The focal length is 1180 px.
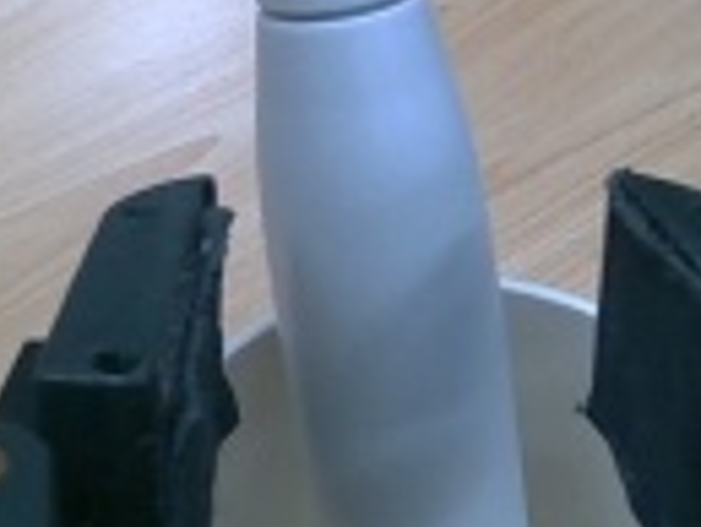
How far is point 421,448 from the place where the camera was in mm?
107

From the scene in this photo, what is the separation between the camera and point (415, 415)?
105 mm

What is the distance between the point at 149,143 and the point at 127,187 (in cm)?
1.5

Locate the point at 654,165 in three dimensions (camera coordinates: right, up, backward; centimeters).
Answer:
(7.5, 2.5, -29.8)

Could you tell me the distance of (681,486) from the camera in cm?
8.9

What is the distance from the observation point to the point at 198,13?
32.2 cm

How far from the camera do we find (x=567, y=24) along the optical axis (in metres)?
0.332

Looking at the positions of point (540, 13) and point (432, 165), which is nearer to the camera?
point (432, 165)

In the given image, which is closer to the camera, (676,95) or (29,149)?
(29,149)

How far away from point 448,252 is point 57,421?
0.039 metres

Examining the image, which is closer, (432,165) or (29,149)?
(432,165)

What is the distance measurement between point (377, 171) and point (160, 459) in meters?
0.032

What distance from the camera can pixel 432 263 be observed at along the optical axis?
9.9 centimetres

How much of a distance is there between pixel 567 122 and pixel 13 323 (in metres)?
0.148

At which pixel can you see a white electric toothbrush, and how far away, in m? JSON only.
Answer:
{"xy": [372, 230], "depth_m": 0.097}

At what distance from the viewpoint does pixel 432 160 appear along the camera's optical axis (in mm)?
97

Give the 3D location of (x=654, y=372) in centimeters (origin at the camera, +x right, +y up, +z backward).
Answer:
(2.4, -0.8, -9.4)

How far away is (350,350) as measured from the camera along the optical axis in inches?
4.02
